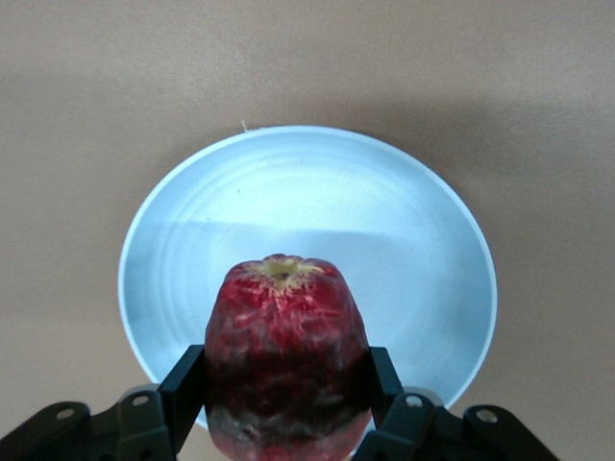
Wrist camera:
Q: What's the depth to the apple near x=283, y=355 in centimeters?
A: around 12.3 centimeters
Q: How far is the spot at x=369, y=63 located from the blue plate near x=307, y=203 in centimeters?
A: around 7.4 centimeters
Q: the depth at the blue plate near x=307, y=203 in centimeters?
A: around 19.5 centimeters
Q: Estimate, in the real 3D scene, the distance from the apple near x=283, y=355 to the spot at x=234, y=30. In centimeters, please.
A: around 14.9 centimeters
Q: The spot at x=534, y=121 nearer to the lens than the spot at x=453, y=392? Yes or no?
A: yes
